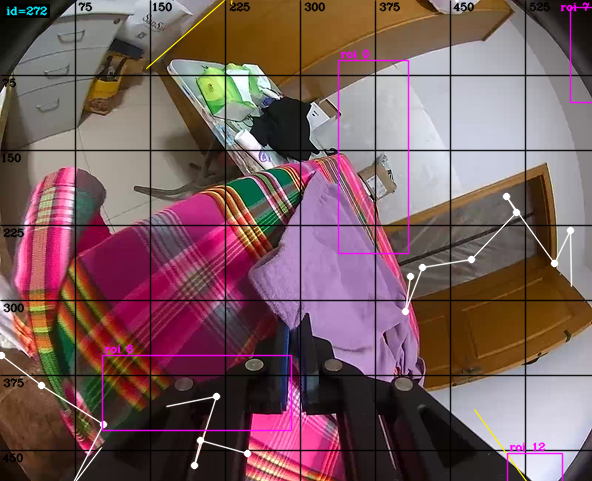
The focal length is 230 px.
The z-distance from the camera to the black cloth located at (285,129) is 52.0 centimeters.
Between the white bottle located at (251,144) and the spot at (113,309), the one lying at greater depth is the white bottle located at (251,144).
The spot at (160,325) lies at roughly 10.9 centimeters from the camera.
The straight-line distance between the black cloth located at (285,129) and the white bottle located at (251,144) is 15.6 centimeters.
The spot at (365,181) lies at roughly 123.8 centimeters from the camera.
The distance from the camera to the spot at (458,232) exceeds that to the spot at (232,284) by 130.9 centimeters.
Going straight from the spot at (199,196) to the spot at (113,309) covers 10.8 centimeters.
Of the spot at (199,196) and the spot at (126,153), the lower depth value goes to the spot at (199,196).
